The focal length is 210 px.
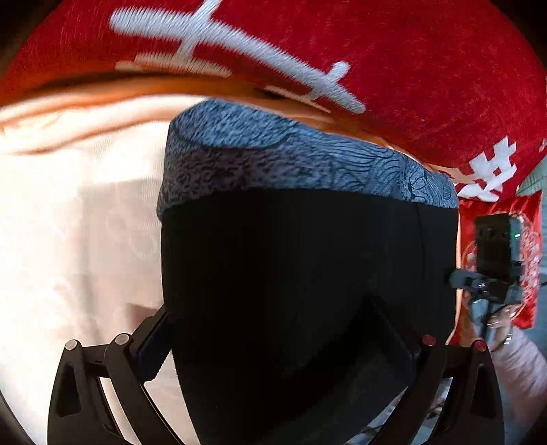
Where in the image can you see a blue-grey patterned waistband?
[301,164]

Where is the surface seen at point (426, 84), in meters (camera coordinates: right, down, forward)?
(0.100, -0.097, 0.087)

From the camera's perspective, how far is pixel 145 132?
11.0cm

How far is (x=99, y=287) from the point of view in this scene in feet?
0.325

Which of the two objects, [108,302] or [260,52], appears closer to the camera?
[260,52]

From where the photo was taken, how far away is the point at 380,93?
0.106m

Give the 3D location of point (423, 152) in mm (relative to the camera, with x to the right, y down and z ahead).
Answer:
(179, -94, 196)

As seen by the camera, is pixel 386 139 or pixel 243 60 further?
pixel 386 139

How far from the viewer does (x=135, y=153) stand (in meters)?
0.111

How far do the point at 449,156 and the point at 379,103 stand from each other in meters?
0.167

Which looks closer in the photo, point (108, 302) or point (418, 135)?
point (108, 302)

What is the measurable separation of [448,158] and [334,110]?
192 millimetres

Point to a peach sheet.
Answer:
(68, 240)

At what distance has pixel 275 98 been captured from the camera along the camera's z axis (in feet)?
0.436

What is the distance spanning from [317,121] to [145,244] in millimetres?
157

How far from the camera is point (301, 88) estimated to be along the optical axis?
10.7 cm

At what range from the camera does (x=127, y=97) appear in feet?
0.289

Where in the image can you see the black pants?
(301, 274)

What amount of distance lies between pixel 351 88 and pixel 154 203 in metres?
0.143

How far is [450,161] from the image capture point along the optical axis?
0.664 ft
